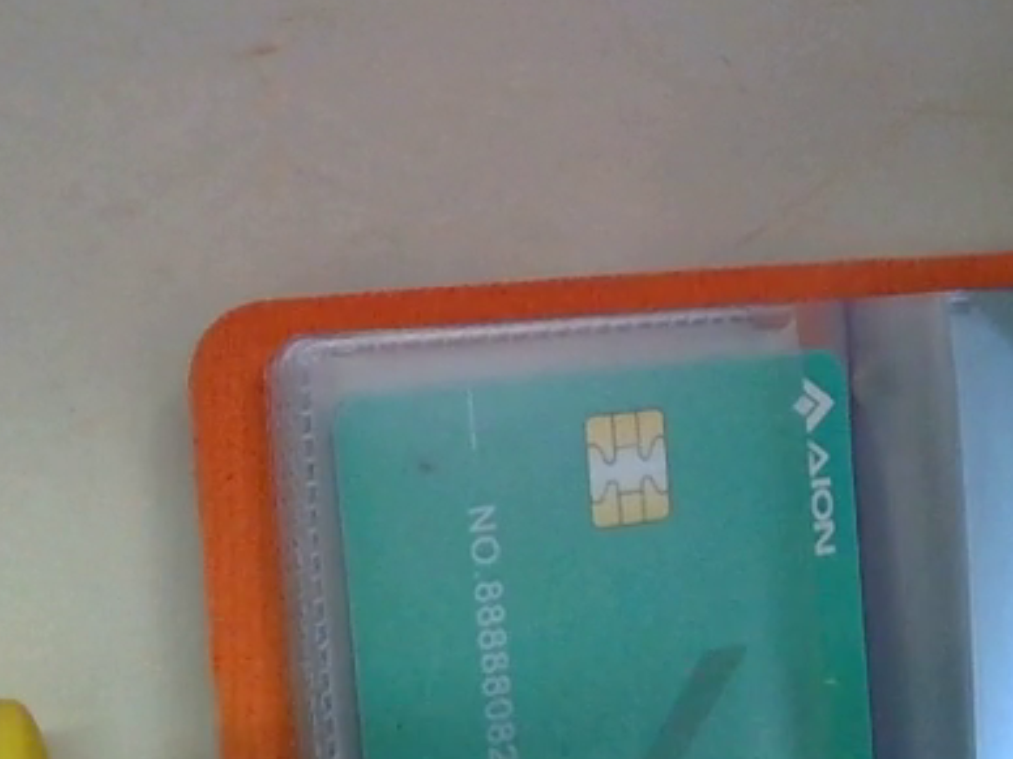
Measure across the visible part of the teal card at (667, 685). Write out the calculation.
Actual span ≈ 5.4 cm
Edges: (358, 707), (863, 672)
Span in pixels = √((863 − 358)² + (707 − 672)²) = 506 px
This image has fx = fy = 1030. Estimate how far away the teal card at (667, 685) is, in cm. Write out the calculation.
Depth = focal length × actual span ÷ span in pixels = 1030 × 5.4 ÷ 506 = 11.0 cm
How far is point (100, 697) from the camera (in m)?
0.103
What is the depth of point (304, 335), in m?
0.102
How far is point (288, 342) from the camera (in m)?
0.102
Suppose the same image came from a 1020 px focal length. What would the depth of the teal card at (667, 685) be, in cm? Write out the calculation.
Depth = focal length × actual span ÷ span in pixels = 1020 × 5.4 ÷ 506 = 10.9 cm
